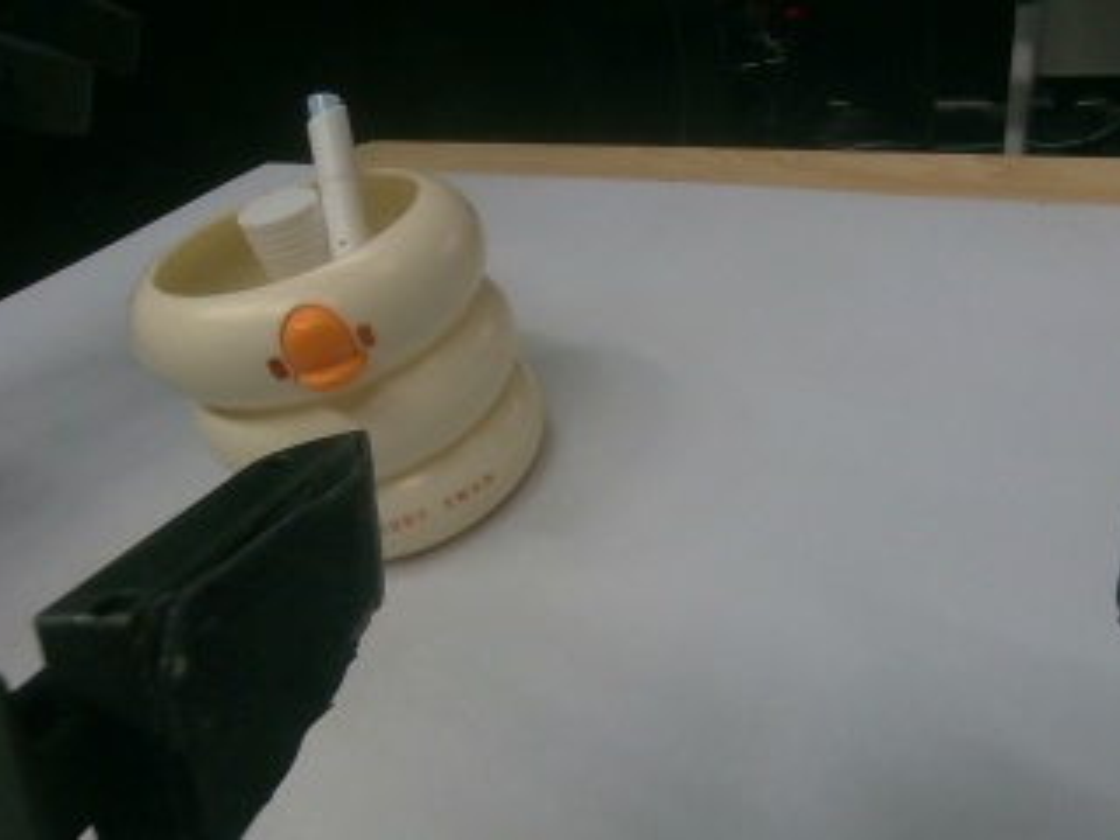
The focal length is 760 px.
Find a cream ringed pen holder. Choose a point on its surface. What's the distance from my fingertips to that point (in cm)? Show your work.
Where the fingertips would meet: at (731, 463), depth ~ 11.2 cm
Cream ringed pen holder: at (365, 344), depth ~ 19.6 cm
Ahead = object depth - fingertip depth = 19.6 - 11.2 = 8.4 cm
Right of the fingertips ~ -8.7 cm
Down from the fingertips ~ -2.6 cm
Total distance = sqrt(ahead**2 + right**2 + down**2) = sqrt(8.4**2 + (-8.7)**2 + (-2.6)**2) = 12.4 cm
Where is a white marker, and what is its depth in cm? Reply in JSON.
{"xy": [330, 131], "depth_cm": 22.2}
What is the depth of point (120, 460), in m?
0.33
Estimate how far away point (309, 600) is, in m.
0.07
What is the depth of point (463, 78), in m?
1.48
